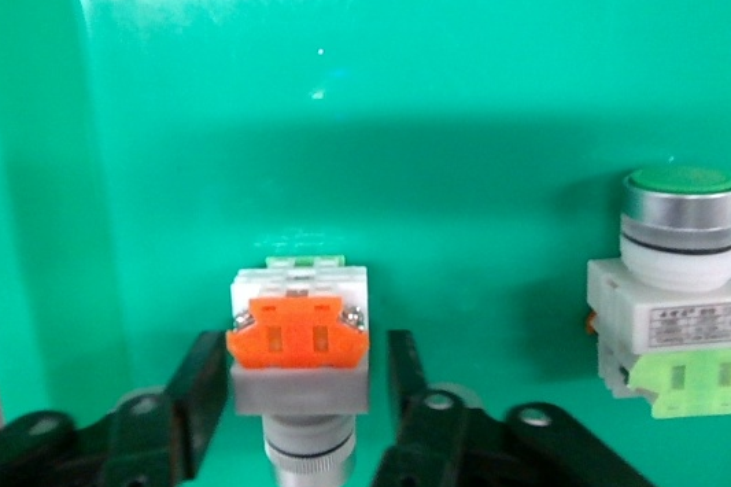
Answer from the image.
How far is the green tray seen at <216, 59> from the end of the gripper fingers? Use mm. Use a full sentence.
The gap between the jaw tips and the green tray seen at <216, 59> is about 100 mm.
side-to-side offset of the green button seen at <657, 179> from fingertips
Use mm. Use a full sentence.
The off-center distance of the green button seen at <657, 179> from the gripper centerline is 96 mm right.
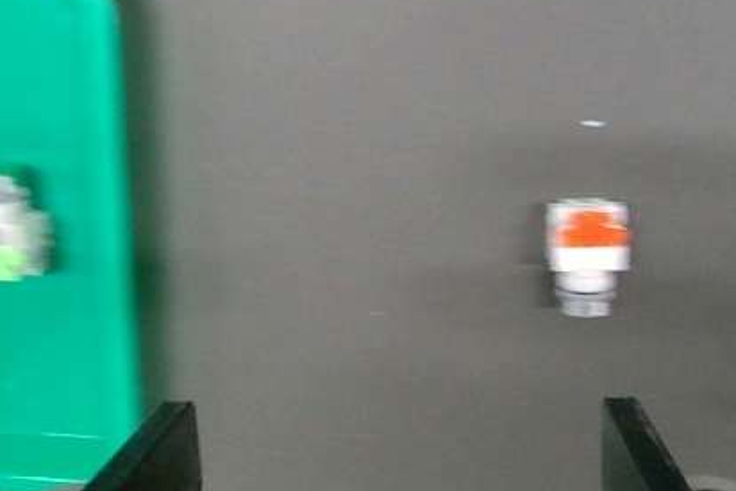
How far is the green tray seen at <2, 382> from the end of the gripper fingers? Use mm. Use a full sentence.
The gap between the jaw tips and the green tray seen at <2, 382> is about 392 mm.
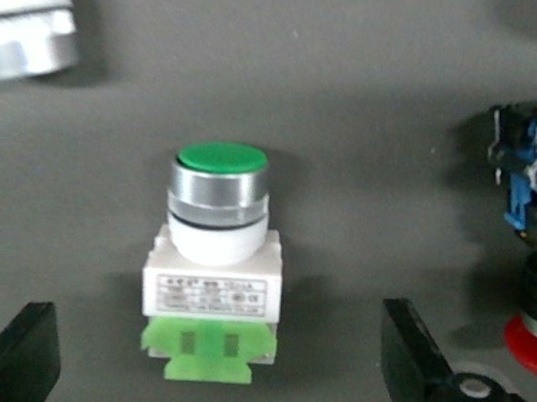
How far is the green button seen at <215, 158> from the end of the gripper fingers? Use mm. Use a full sentence.
The gap between the jaw tips and the green button seen at <215, 158> is about 55 mm.
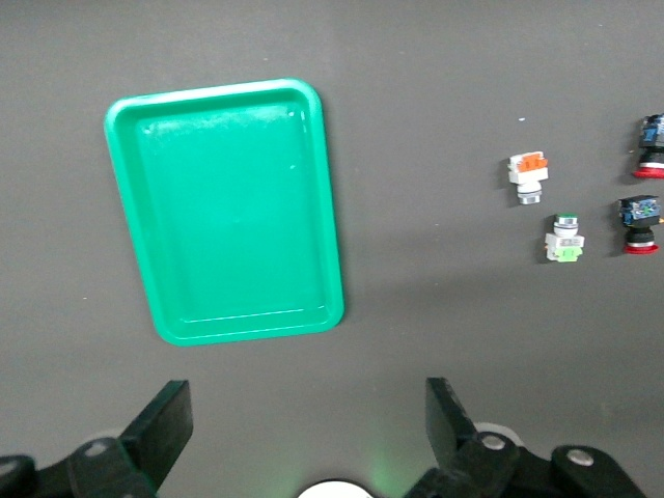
How far is the green tray seen at <222, 173> from the end of the gripper fingers? Use mm. Use a full sentence.
The gap between the jaw tips and the green tray seen at <222, 173> is about 421 mm.
